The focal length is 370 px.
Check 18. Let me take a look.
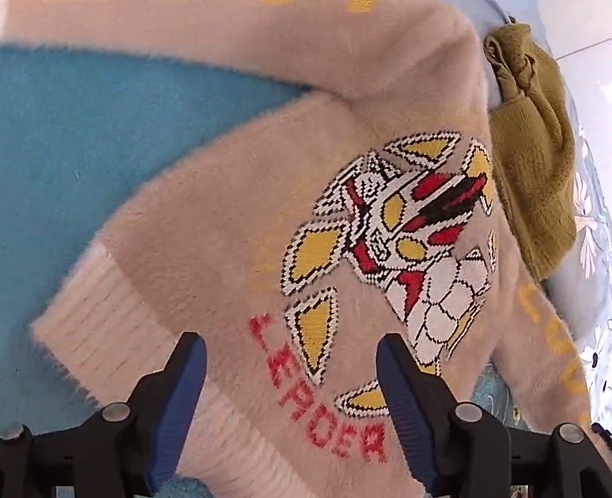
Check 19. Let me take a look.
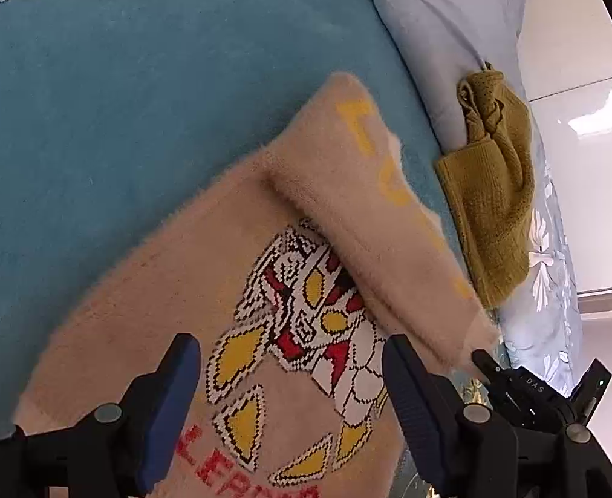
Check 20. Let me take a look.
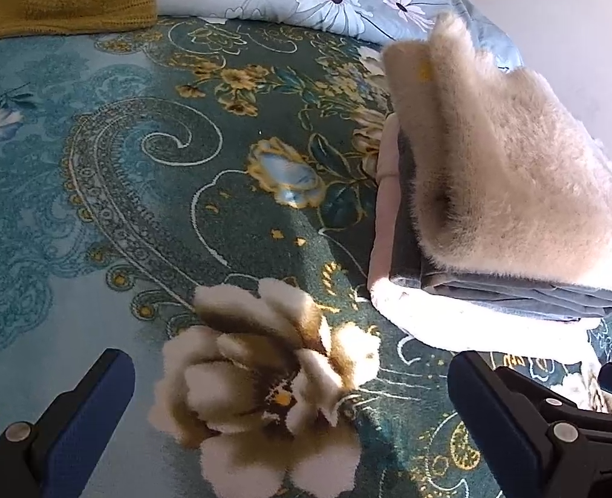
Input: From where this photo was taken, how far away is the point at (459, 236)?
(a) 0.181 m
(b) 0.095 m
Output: a
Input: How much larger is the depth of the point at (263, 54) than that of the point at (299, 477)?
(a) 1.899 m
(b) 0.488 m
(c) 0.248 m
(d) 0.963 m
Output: c
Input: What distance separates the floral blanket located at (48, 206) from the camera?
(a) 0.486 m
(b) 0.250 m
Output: b
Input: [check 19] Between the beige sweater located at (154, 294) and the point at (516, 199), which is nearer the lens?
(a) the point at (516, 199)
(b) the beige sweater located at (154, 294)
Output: b
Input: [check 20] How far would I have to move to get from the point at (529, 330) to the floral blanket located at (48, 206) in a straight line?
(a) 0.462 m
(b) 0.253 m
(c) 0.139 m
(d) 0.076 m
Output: a
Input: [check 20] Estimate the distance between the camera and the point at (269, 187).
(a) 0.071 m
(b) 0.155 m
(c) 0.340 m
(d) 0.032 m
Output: c
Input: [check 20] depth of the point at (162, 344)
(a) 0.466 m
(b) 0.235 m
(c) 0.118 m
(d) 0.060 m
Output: b
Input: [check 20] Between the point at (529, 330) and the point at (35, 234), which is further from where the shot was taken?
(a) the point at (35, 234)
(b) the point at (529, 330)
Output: b
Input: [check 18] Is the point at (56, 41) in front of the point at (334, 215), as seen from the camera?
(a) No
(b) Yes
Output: b
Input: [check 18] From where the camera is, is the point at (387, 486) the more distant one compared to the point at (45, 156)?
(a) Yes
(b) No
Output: a
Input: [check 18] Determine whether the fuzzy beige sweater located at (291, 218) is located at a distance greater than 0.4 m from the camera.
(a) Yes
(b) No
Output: b
